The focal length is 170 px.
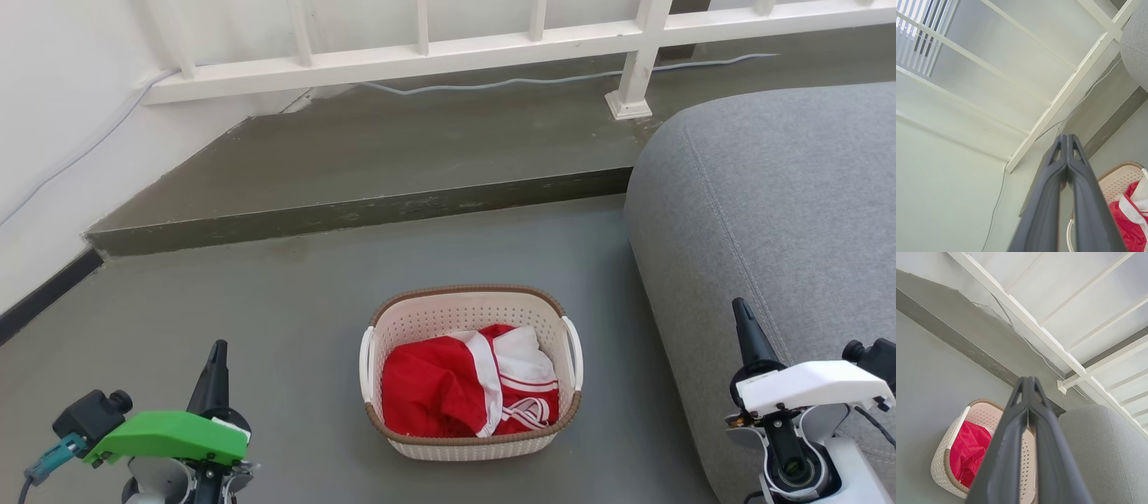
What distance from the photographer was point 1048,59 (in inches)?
36.48

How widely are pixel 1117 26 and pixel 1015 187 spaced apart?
948 millimetres

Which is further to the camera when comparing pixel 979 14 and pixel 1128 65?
pixel 979 14

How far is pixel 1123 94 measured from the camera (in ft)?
2.045

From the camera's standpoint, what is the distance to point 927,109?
3.110ft

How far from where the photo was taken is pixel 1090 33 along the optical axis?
0.843 m

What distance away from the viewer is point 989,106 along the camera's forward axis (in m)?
1.081

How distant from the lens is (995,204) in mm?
967

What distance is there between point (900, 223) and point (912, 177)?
194mm

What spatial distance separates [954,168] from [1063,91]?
0.658 m

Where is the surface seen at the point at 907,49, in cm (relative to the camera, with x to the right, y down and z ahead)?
(-54.4, -37.0, 92.8)

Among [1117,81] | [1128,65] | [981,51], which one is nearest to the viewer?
[1128,65]

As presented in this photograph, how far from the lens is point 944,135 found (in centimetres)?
93.2

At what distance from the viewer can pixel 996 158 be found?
1.006 m

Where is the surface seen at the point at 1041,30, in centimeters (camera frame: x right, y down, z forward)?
(9.9, -49.2, 86.6)

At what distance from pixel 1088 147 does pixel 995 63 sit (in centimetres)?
66.5

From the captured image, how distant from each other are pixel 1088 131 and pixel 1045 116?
0.722ft

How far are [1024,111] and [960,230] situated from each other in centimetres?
69.9

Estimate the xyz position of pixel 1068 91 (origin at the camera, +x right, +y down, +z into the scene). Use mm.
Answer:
(204, -153, 735)

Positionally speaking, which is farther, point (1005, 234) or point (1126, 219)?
point (1005, 234)

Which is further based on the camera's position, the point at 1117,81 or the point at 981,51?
the point at 981,51

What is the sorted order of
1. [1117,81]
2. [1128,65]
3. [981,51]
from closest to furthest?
[1128,65]
[1117,81]
[981,51]

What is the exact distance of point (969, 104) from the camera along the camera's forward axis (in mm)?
818
